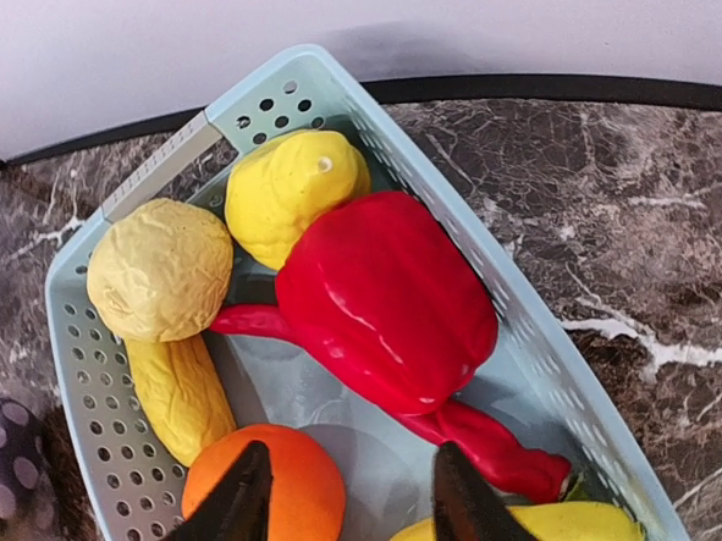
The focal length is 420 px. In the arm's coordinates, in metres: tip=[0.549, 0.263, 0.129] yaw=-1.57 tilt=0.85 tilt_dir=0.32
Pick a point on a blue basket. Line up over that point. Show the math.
Blue basket: at (393, 464)
Going straight down, the gripper lands at: (417, 432)
Error right in the image ≈ -0.018 m
Error up in the image ≈ -0.019 m
Image right, in the arm's axes = (cos(yaw), sin(yaw)) = (cos(-1.57), sin(-1.57)) = (0.001, -1.000)
Image up, in the arm's axes = (-sin(yaw), cos(yaw)) = (1.000, 0.001)
Move = error right × image right + error up × image up = -0.018 × (0.001, -1.000) + (-0.019) × (1.000, 0.001) = (-0.019, 0.018) m
Target = tip + move = (0.549, 0.263) + (-0.019, 0.018) = (0.530, 0.281) m
Length of the move = √((-0.019)² + 0.018²) = 0.026 m
Lined up before moving (within 0.02 m)? 0.026 ≥ 0.02, so no
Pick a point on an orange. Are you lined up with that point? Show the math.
Orange: at (307, 492)
Going straight down, the gripper lands at: (417, 432)
Error right in the image ≈ -0.042 m
Error up in the image ≈ -0.025 m
Image right, in the arm's axes = (cos(yaw), sin(yaw)) = (cos(-1.57), sin(-1.57)) = (0.001, -1.000)
Image up, in the arm's axes = (-sin(yaw), cos(yaw)) = (1.000, 0.001)
Move = error right × image right + error up × image up = -0.042 × (0.001, -1.000) + (-0.025) × (1.000, 0.001) = (-0.025, 0.042) m
Target = tip + move = (0.549, 0.263) + (-0.025, 0.042) = (0.524, 0.305) m
Length of the move = √((-0.025)² + 0.042²) = 0.049 m
Lined up (within 0.02 m)? 0.049 ≥ 0.02, so no
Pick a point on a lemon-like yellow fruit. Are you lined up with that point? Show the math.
Lemon-like yellow fruit: at (302, 174)
Going straight down, the gripper lands at: (417, 432)
Error right in the image ≈ -0.031 m
Error up in the image ≈ 0.100 m
Image right, in the arm's axes = (cos(yaw), sin(yaw)) = (cos(-1.57), sin(-1.57)) = (0.001, -1.000)
Image up, in the arm's axes = (-sin(yaw), cos(yaw)) = (1.000, 0.001)
Move = error right × image right + error up × image up = -0.031 × (0.001, -1.000) + 0.100 × (1.000, 0.001) = (0.100, 0.031) m
Target = tip + move = (0.549, 0.263) + (0.100, 0.031) = (0.649, 0.294) m
Length of the move = √(0.100² + 0.031²) = 0.105 m
Lined up (within 0.02 m)? 0.105 ≥ 0.02, so no
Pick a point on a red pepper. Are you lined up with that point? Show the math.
Red pepper: at (380, 297)
Going straight down, the gripper lands at: (417, 432)
Error right in the image ≈ -0.004 m
Error up in the image ≈ 0.052 m
Image right, in the arm's axes = (cos(yaw), sin(yaw)) = (cos(-1.57), sin(-1.57)) = (0.001, -1.000)
Image up, in the arm's axes = (-sin(yaw), cos(yaw)) = (1.000, 0.001)
Move = error right × image right + error up × image up = -0.004 × (0.001, -1.000) + 0.052 × (1.000, 0.001) = (0.052, 0.004) m
Target = tip + move = (0.549, 0.263) + (0.052, 0.004) = (0.601, 0.267) m
Length of the move = √(0.052² + 0.004²) = 0.052 m
Lined up (within 0.02 m)? 0.052 ≥ 0.02, so no
